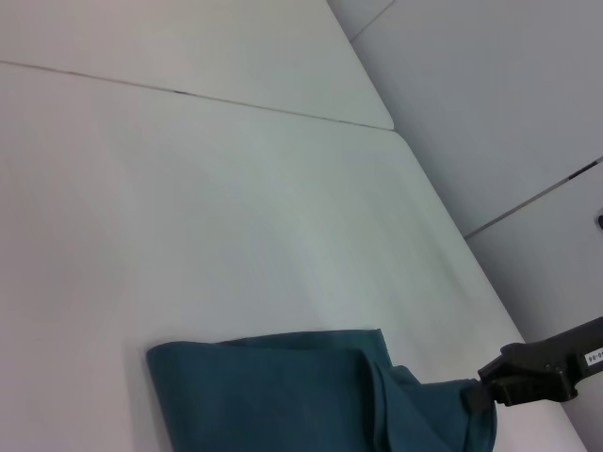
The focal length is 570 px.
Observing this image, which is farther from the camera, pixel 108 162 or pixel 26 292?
pixel 108 162

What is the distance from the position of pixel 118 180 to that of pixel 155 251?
61 millimetres

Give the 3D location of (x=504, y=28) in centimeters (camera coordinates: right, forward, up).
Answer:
(29.5, 82.0, 28.5)

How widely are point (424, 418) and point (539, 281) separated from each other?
0.43m

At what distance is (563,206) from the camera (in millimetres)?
801

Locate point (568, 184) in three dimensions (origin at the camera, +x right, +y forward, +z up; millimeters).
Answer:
(374, 794, 63)

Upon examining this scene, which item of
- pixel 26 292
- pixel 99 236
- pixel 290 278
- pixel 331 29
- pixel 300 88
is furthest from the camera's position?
pixel 331 29

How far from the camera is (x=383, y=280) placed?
62.5 cm

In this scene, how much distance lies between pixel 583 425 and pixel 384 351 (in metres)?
0.45

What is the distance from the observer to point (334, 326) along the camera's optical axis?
0.52 m

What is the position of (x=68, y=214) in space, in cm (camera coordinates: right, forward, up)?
(-14.7, 37.5, 1.0)

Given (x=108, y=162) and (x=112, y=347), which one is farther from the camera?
(x=108, y=162)

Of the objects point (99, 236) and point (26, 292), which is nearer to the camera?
point (26, 292)

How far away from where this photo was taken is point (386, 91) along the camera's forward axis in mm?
935

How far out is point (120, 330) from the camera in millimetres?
356

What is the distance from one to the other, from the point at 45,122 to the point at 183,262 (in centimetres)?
13.5

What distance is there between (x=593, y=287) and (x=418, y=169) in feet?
0.96

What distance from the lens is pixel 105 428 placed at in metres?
0.32

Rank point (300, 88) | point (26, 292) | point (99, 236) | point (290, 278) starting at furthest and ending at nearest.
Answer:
point (300, 88), point (290, 278), point (99, 236), point (26, 292)

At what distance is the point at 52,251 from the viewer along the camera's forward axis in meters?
0.35

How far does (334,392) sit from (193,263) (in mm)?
148

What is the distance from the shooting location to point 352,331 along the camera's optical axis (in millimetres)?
522

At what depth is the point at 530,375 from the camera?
508 mm
